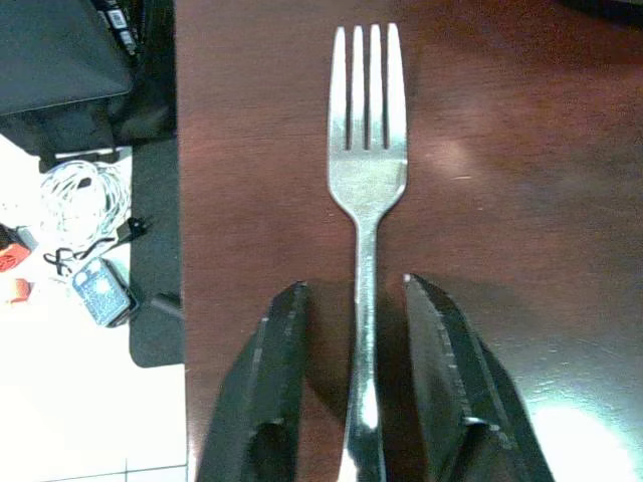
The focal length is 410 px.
Q1. Compare the depth of the point at (221, 349) and the point at (459, 417); which is closer to the camera? Format: JSON
A1. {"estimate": "point at (459, 417)"}

Q2. Give the 3D distance separating the point at (579, 150) and the point at (272, 196). (in millimeters) Format: JSON
A2. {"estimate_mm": 92}

Q3. depth of the point at (202, 22)
(in millimeters) Format: JSON
A3. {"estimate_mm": 148}

Q4. How far from the point at (459, 417) is the point at (221, 349)? (in millimeters) Format: JSON
A4. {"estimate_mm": 69}

Q5. Is the point at (579, 150) at less than 49 mm from the camera? Format: JSON
A5. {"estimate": false}

Q6. Please give distance of the point at (586, 301) from the point at (202, 22). (in millimeters) Format: JSON
A6. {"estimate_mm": 154}

